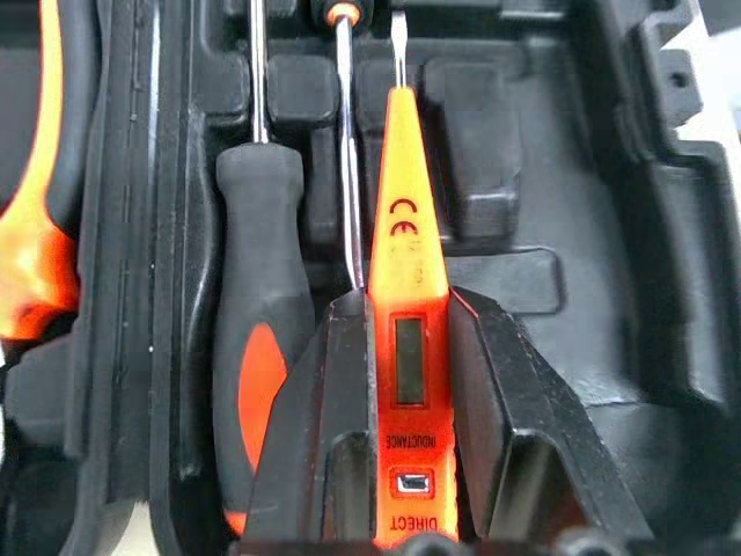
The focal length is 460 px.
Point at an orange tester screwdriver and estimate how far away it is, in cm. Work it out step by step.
Position in the image: (406, 291)
Edges: (368, 282), (447, 280)
Span in pixels = sqrt((447 - 368)^2 + (282 - 280)^2) = 79 px
Physical span ≈ 1.6 cm
Depth = focal length * physical span / span in pixels = 460 * 1.6 / 79 = 9.3 cm
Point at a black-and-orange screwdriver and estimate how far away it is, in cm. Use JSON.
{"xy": [259, 349], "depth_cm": 9.5}
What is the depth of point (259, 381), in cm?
9.4
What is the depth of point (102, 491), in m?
0.088
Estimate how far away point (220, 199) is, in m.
0.110
